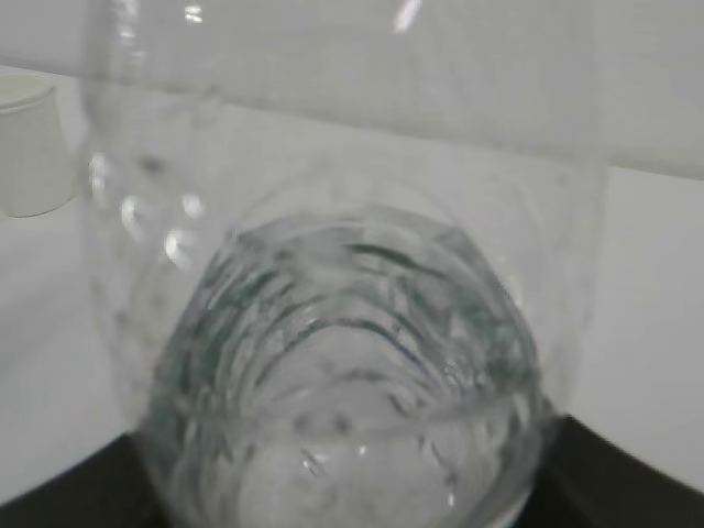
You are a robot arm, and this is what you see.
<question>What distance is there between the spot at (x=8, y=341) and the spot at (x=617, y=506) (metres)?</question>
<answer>0.315m</answer>
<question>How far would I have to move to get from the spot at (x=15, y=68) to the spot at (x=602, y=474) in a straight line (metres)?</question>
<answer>0.834m</answer>
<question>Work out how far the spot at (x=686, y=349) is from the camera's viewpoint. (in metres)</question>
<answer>0.268m</answer>
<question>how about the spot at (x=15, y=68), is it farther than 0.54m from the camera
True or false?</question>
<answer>true</answer>
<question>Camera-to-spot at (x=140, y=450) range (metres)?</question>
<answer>0.076m</answer>
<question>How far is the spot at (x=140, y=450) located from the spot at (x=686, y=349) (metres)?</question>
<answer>0.274m</answer>
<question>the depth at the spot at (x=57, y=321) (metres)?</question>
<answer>0.302m</answer>
